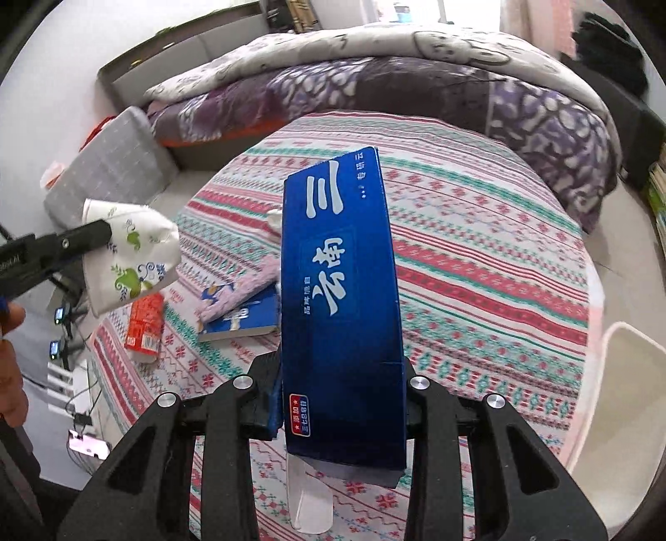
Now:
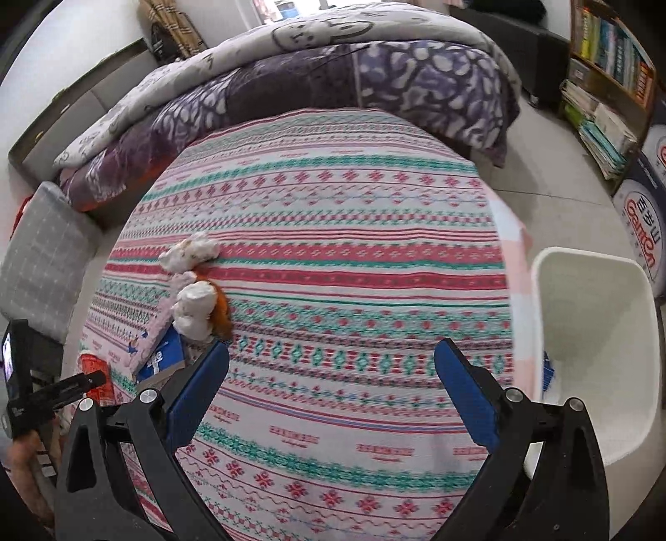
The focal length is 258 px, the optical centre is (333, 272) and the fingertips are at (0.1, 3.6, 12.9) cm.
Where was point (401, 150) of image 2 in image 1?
[523, 191]
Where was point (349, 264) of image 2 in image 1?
[471, 283]
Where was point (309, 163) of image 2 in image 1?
[444, 174]
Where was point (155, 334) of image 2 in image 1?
[248, 290]
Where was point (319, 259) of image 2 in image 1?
[445, 270]
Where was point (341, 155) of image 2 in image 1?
[474, 177]
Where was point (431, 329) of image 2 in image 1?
[525, 363]
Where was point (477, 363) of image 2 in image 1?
[549, 403]
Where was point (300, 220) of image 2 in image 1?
[430, 226]
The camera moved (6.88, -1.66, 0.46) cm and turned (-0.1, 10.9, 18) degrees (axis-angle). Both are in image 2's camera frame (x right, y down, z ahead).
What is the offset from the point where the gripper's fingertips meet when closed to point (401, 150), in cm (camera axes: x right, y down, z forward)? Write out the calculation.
Match in image 1: (523, 191)
Lens distortion: too large to triangulate
Estimated depth ≈ 29.1 cm
Right of the camera ≈ 8.6 cm
Down from the camera ≈ -15.4 cm
Offset = (right, down, depth) − fingertips = (8.6, -15.4, 29.1) − (0.1, 3.6, 12.9) = (8.5, -19.0, 16.2) cm
Between the fingers? no
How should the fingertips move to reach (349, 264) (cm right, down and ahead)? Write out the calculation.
Match in image 1: (471, 283)
Lens distortion: too large to triangulate
Estimated depth ≈ 22.9 cm
Right of the camera = (x − centre x) × depth ÷ focal length = (349 − 333) × 22.9 ÷ 258 = 1.4 cm
Down from the camera = (y − centre y) × depth ÷ focal length = (264 − 272) × 22.9 ÷ 258 = -0.7 cm
Offset = (right, down, depth) − fingertips = (1.4, -0.7, 22.9) − (0.1, 3.6, 12.9) = (1.3, -4.3, 10.0) cm
Between the fingers? no
